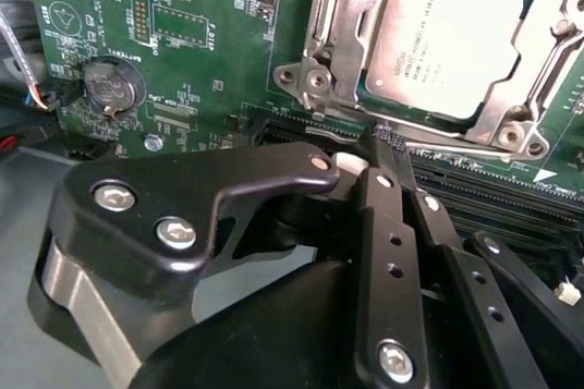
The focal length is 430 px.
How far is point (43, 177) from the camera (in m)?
0.179
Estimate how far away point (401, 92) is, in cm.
14.4
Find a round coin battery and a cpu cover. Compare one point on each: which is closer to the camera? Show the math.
Round coin battery: pixel (110, 83), depth ≈ 16.3 cm
Cpu cover: pixel (567, 50), depth ≈ 13.2 cm
Compare the depths: 13.2 < 16.3
Closer to the camera: cpu cover
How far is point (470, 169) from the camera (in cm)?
16.7
